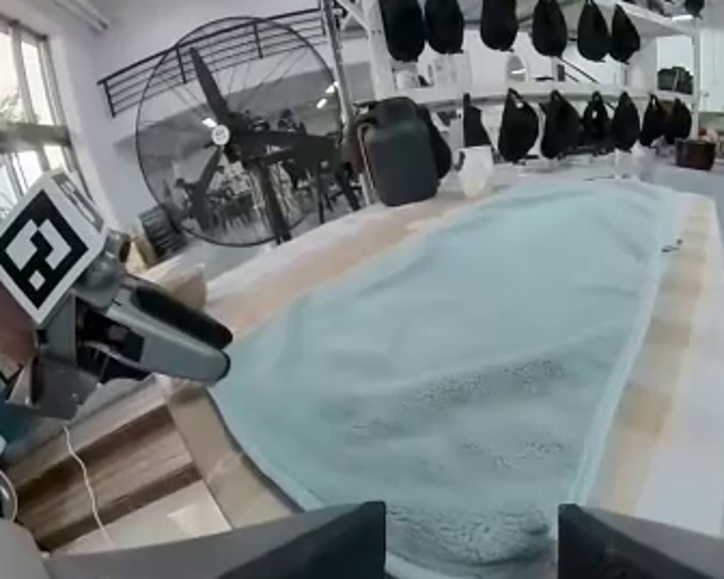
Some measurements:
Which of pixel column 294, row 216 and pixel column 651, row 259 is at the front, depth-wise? pixel column 651, row 259
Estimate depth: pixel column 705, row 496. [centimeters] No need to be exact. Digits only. 6
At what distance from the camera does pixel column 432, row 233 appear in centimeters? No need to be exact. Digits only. 43
